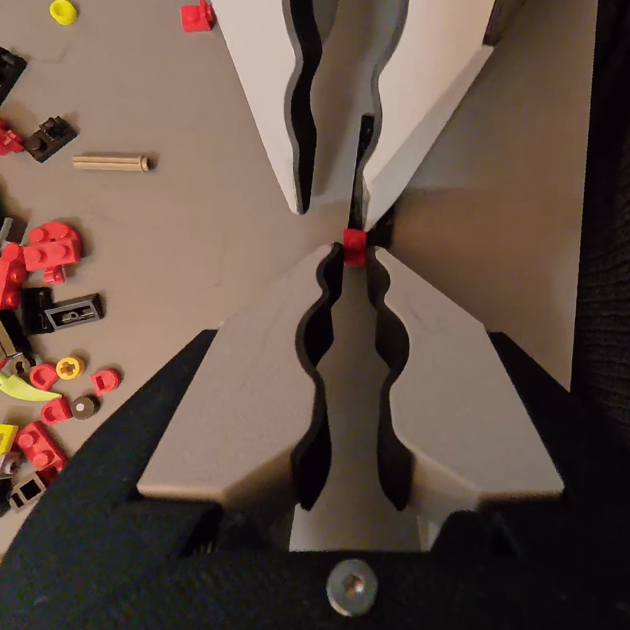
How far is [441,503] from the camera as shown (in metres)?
0.069

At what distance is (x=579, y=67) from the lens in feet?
0.502

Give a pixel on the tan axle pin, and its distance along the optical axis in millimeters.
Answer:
(113, 163), 155 millimeters

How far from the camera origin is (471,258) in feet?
0.508

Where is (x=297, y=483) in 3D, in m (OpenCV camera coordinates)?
(-0.002, 0.027, 0.072)

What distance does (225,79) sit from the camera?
6.26 inches

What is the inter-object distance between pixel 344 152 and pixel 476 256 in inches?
2.48

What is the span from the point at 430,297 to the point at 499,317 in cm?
6.4

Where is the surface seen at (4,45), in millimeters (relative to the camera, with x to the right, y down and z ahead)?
(-109, -97, 162)

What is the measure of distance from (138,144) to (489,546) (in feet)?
0.534

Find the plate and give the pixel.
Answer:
[366, 146]

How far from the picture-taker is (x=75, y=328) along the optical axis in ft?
0.525

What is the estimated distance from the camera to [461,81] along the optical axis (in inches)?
3.76

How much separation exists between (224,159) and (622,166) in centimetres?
13.8

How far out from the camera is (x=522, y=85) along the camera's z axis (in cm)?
15.4

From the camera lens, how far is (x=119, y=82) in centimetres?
16.0
